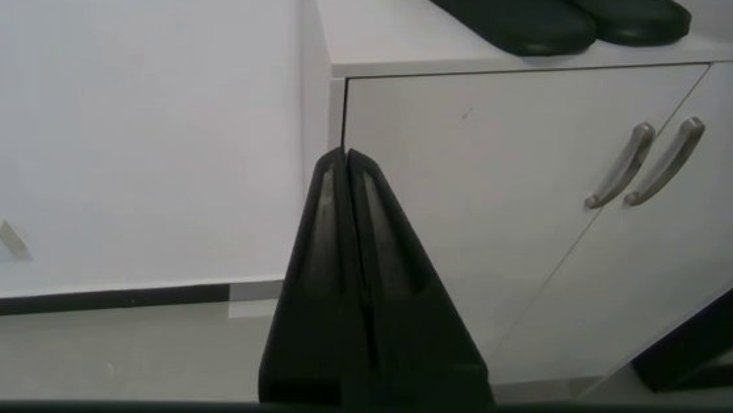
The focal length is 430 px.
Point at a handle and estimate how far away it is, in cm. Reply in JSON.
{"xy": [694, 128], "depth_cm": 29.1}
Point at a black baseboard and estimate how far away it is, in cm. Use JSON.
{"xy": [205, 293], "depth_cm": 85.2}
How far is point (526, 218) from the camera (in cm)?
35.7
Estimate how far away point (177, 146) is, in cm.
59.6
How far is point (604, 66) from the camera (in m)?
0.257
